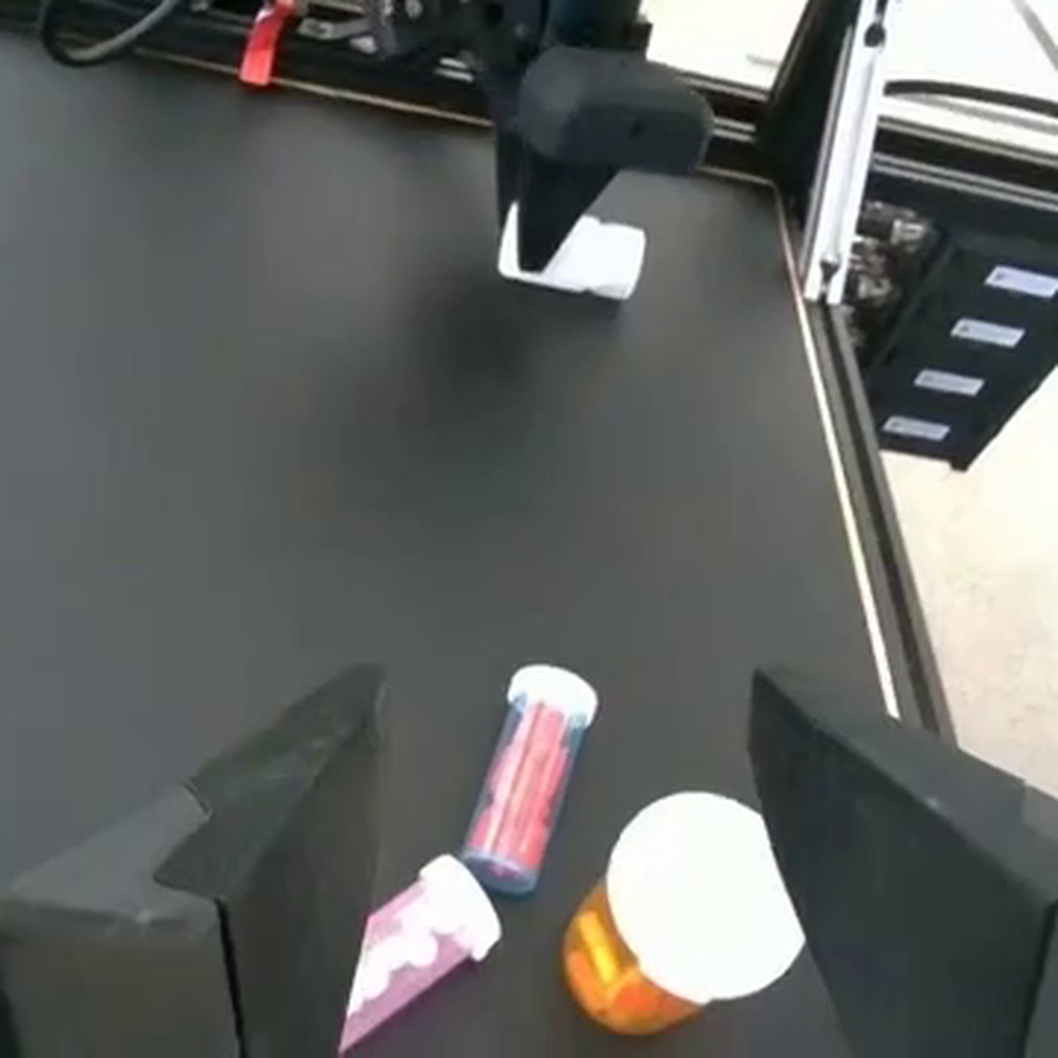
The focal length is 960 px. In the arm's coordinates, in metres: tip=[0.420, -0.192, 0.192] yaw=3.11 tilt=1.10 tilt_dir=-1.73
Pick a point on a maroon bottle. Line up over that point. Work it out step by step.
Maroon bottle: at (424, 947)
Going straight down, the gripper lands: below the image
Error right in the image ≈ 0.011 m
Error up in the image ≈ 0.023 m
Image right, in the arm's axes = (cos(yaw), sin(yaw)) = (cos(3.11), sin(3.11)) = (-1.000, 0.032)
Image up, in the arm's axes = (-sin(yaw), cos(yaw)) = (-0.032, -1.000)
Move = error right × image right + error up × image up = 0.011 × (-1.000, 0.032) + 0.023 × (-0.032, -1.000) = (-0.012, -0.023) m
Goal = tip + move = (0.420, -0.192) + (-0.012, -0.023) = (0.408, -0.215) m
Length of the move = √((-0.012)² + (-0.023)²) = 0.026 m
Lined up to begin with (within 0.02 m)? 0.026 ≥ 0.02, so no
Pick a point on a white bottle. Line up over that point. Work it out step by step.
White bottle: at (574, 260)
Going straight down, the gripper lands: below the image
Error right in the image ≈ 0.059 m
Error up in the image ≈ 0.317 m
Image right, in the arm's axes = (cos(yaw), sin(yaw)) = (cos(3.11), sin(3.11)) = (-1.000, 0.032)
Image up, in the arm's axes = (-sin(yaw), cos(yaw)) = (-0.032, -1.000)
Move = error right × image right + error up × image up = 0.059 × (-1.000, 0.032) + 0.317 × (-0.032, -1.000) = (-0.069, -0.315) m
Goal = tip + move = (0.420, -0.192) + (-0.069, -0.315) = (0.351, -0.507) m
Length of the move = √((-0.069)² + (-0.315)²) = 0.322 m
Lined up to begin with (within 0.02 m)? 0.322 ≥ 0.02, so no
